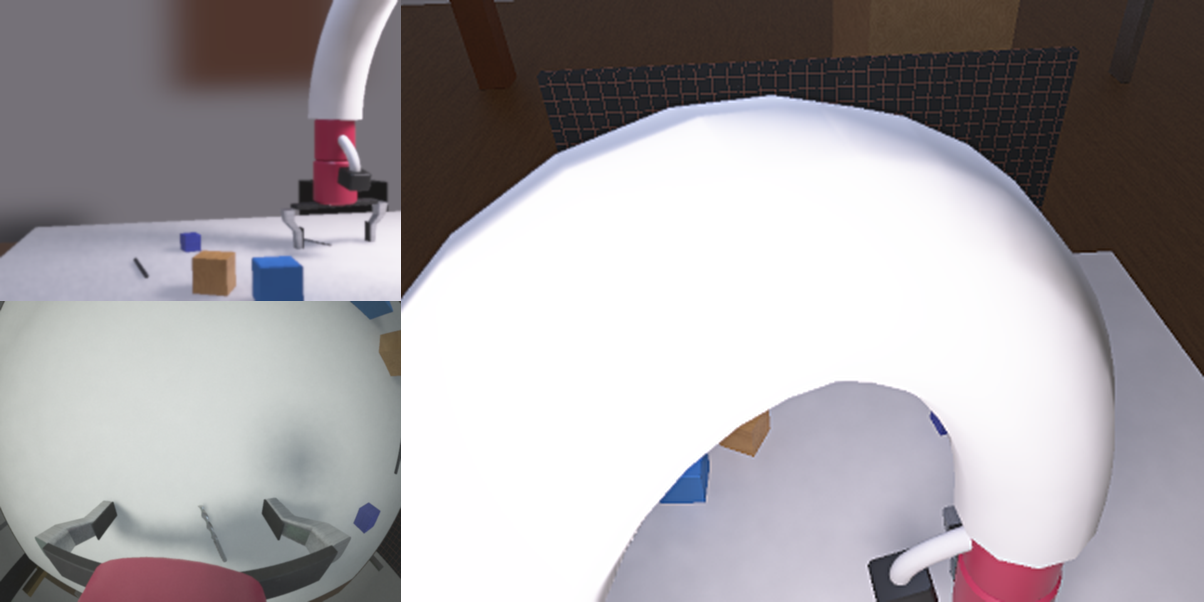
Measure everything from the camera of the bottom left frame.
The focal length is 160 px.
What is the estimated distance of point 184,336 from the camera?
0.074 meters

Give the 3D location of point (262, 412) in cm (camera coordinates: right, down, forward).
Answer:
(3.7, -2.3, 8.6)

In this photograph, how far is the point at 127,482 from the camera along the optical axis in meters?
0.097

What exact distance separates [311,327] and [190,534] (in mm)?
180

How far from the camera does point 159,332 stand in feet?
0.240

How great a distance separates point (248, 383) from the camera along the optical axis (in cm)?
8.2

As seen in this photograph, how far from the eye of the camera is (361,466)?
96mm

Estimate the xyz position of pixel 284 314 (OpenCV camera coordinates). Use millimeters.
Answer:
(56, -92, 68)

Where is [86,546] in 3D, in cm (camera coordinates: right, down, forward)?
(-12.4, 10.4, 11.9)

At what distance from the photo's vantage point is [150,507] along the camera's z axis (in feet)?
0.336

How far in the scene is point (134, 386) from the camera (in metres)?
0.082

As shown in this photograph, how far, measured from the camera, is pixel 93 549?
0.120 m

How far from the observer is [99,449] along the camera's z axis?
92 mm
